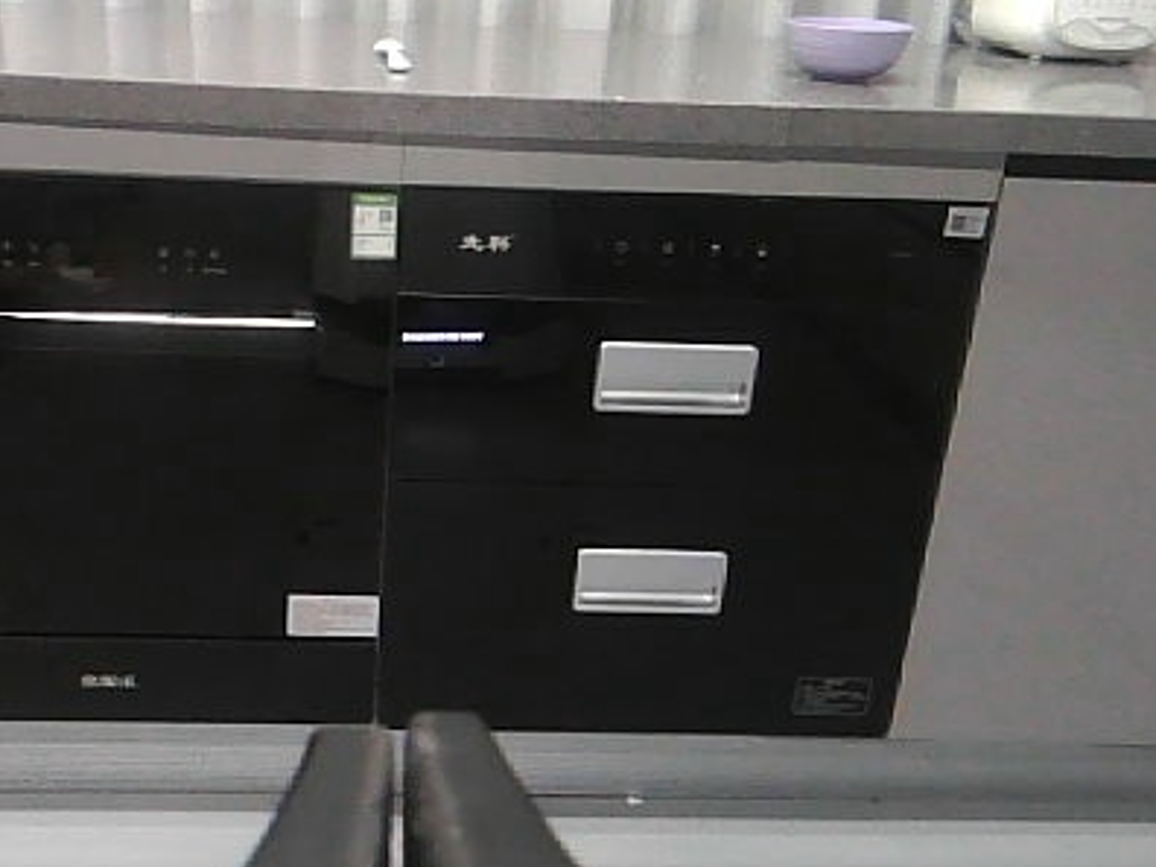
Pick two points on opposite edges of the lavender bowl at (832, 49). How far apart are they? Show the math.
Actual size ≈ 10.8 cm
Opposite edges: (792, 49), (903, 49)
Size in pixels = 903 − 792 = 111 px
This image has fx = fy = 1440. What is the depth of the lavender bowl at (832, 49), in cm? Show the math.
Distance from the camera = focal length × actual size ÷ size in pixels = 1440 × 10.8 ÷ 111 = 140.1 cm
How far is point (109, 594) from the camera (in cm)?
156.5
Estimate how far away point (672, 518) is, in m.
1.524
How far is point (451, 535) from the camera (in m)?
1.521
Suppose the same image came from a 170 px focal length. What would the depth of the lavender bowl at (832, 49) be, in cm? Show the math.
Distance from the camera = focal length × actual size ÷ size in pixels = 170 × 10.8 ÷ 111 = 16.5 cm
